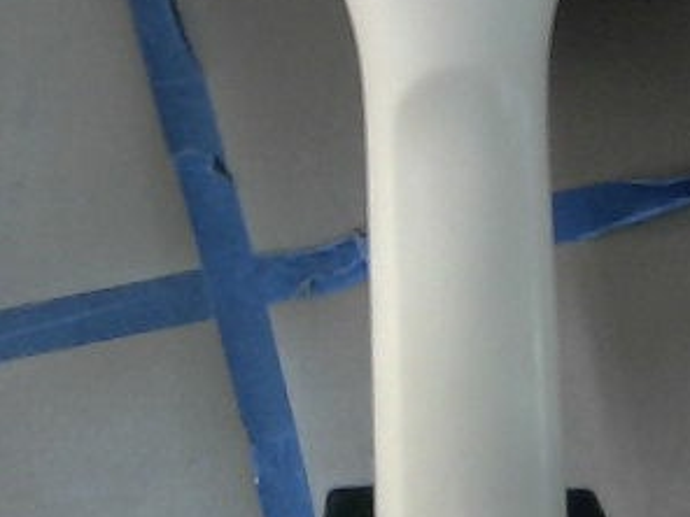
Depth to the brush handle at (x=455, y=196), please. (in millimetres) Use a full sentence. Along the camera's viewing axis, the brush handle at (x=455, y=196) is 132 millimetres out.
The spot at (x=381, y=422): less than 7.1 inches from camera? yes
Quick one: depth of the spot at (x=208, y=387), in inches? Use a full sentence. The z-distance from the camera to the spot at (x=208, y=387) is 8.2 inches.
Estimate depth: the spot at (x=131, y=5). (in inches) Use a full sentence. The spot at (x=131, y=5) has a depth from the camera of 7.4 inches.
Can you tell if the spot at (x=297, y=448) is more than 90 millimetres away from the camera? yes
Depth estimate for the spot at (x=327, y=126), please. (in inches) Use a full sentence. The spot at (x=327, y=126) appears at a camera distance of 7.6 inches.
